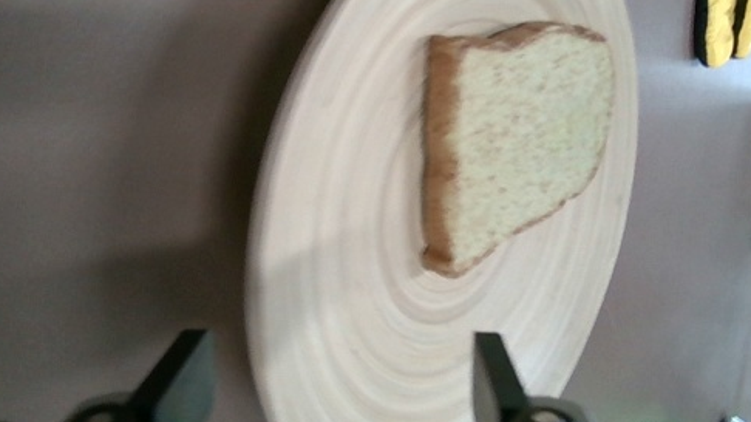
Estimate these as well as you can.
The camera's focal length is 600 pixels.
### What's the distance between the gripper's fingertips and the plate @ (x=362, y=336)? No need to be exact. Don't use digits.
Four inches.

